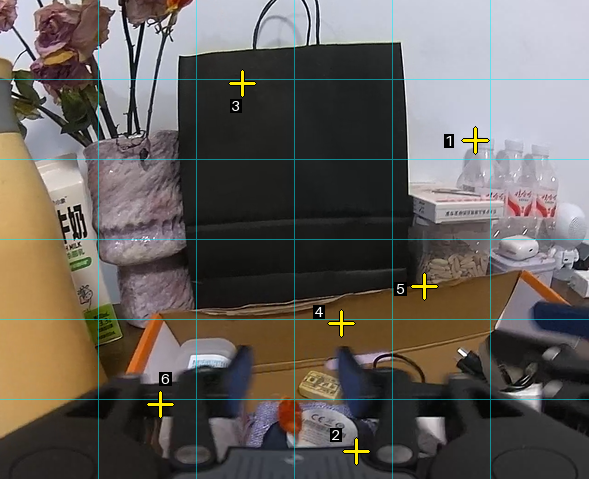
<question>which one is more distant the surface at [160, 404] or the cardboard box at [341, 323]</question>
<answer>The cardboard box at [341, 323]</answer>
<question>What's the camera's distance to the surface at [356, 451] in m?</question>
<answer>0.057 metres</answer>
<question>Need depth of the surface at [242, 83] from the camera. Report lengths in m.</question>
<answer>0.345 metres</answer>
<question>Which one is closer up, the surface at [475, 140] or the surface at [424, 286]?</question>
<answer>The surface at [424, 286]</answer>
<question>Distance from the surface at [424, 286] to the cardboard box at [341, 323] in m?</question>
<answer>0.075 metres</answer>
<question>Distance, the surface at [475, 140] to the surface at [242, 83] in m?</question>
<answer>0.340 metres</answer>
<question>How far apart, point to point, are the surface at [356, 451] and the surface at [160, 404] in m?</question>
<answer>0.059 metres</answer>
